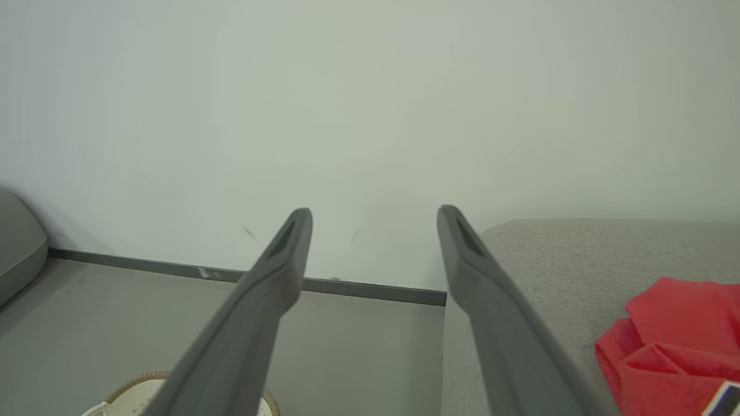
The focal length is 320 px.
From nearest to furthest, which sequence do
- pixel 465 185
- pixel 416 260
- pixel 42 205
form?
1. pixel 465 185
2. pixel 416 260
3. pixel 42 205

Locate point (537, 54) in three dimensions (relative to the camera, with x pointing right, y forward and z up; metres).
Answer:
(0.205, 0.393, 0.188)

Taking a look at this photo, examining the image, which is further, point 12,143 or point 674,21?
point 12,143

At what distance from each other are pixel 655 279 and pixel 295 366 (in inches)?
22.85

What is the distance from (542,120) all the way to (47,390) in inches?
41.40

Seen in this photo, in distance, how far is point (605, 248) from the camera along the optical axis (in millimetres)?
334

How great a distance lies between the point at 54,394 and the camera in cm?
60.5

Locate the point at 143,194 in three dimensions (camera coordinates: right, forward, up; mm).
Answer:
(-533, 725, 32)

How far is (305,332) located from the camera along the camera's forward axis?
2.255ft

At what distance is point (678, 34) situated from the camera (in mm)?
346

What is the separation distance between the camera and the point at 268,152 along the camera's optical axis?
0.575m

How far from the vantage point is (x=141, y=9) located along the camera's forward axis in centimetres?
47.4

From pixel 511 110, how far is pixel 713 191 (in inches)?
11.72

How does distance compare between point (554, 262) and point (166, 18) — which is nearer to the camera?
point (554, 262)

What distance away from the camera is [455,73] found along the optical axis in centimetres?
42.6

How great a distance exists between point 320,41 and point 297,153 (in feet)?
0.625

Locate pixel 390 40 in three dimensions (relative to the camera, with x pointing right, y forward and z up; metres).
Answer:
(0.028, 0.422, 0.223)

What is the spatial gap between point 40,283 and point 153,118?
77.1 centimetres

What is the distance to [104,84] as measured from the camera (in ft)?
1.879

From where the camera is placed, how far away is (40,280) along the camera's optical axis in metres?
0.912

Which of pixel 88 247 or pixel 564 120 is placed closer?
pixel 564 120

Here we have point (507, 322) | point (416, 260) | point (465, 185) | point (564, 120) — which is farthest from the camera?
point (416, 260)

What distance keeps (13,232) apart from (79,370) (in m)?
0.497
